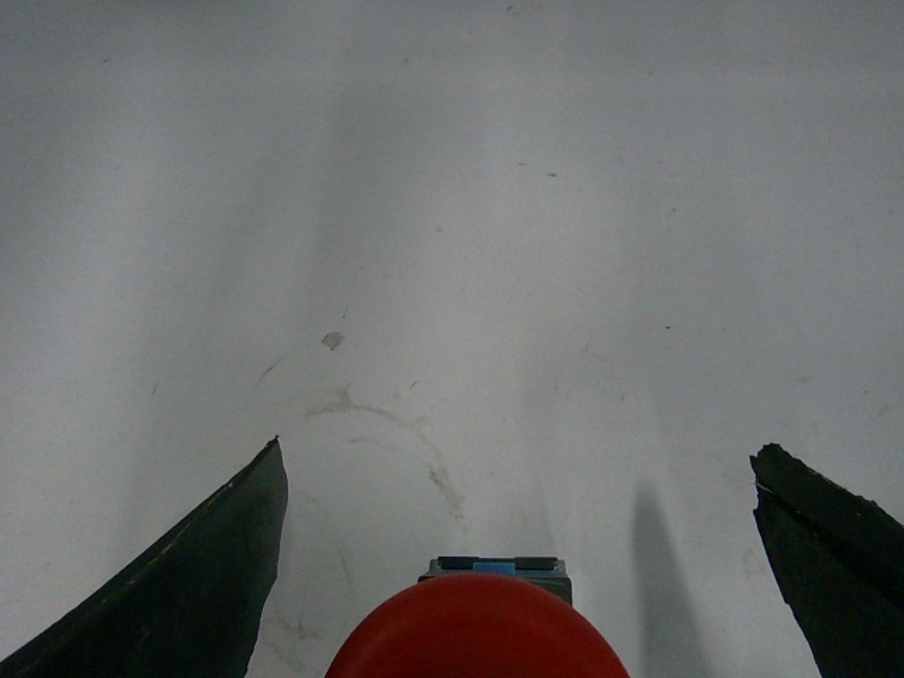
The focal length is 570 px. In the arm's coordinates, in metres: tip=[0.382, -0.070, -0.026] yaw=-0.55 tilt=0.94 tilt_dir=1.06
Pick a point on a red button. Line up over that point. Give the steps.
Red button: at (479, 633)
Where the gripper would land: (515, 508)
Gap right in the image ≈ -0.005 m
Gap up in the image ≈ -0.023 m
Image right, in the arm's axes = (cos(yaw), sin(yaw)) = (cos(-0.55), sin(-0.55)) = (0.853, -0.523)
Image up, in the arm's axes = (-sin(yaw), cos(yaw)) = (0.523, 0.853)
Move = gap right × image right + gap up × image up = -0.005 × (0.853, -0.523) + (-0.023) × (0.523, 0.853) = (-0.016, -0.017) m
Target = tip + move = (0.382, -0.070) + (-0.016, -0.017) = (0.366, -0.087) m
Length of the move = √((-0.016)² + (-0.017)²) = 0.023 m
Lined up to begin with (within 0.02 m)? 0.023 ≥ 0.02, so no
